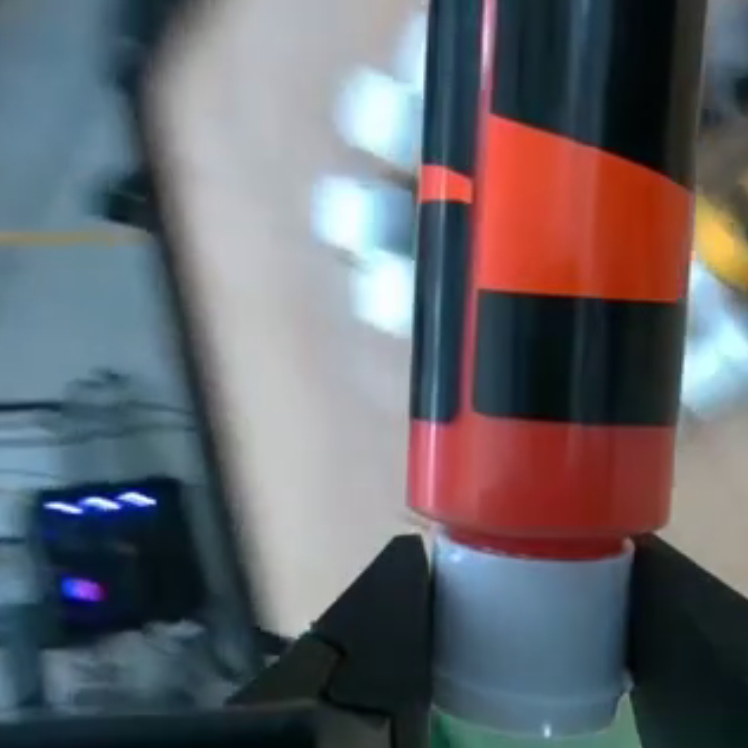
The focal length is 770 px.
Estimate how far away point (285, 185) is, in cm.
49.6
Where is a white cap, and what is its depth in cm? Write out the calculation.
Position in the image: (531, 614)
Endpoints: (525, 734), (532, 559)
Size in the image = √((532 - 525)² + (734 - 559)²) = 175 px
Real size ≈ 2.0 cm
Depth = focal length × real size / size in the image = 770 × 2.0 / 175 = 8.8 cm
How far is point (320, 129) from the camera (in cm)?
46.3
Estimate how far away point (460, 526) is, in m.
0.088
